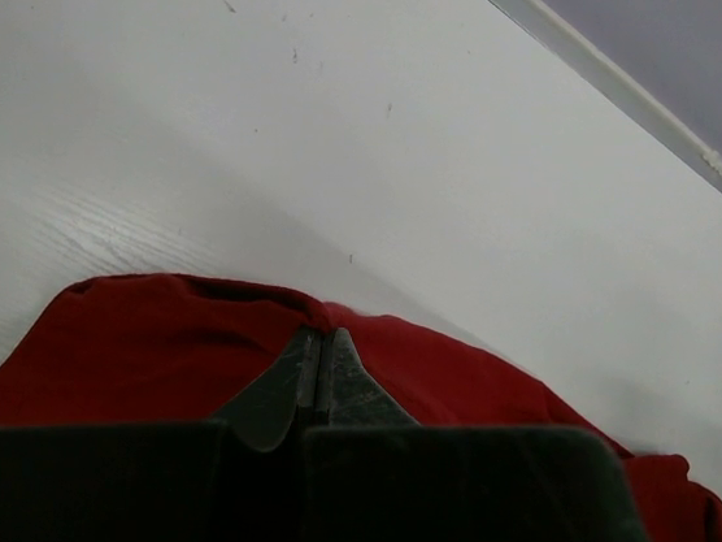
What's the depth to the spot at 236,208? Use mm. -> Around 328 mm.
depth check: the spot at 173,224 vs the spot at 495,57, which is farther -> The spot at 495,57 is more distant.
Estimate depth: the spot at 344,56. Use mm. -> Roughly 362 mm from the viewpoint.
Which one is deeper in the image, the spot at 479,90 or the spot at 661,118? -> The spot at 661,118, by depth.
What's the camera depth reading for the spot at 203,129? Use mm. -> The camera is 322 mm from the spot at 203,129.
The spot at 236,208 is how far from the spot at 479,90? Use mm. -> approx 217 mm
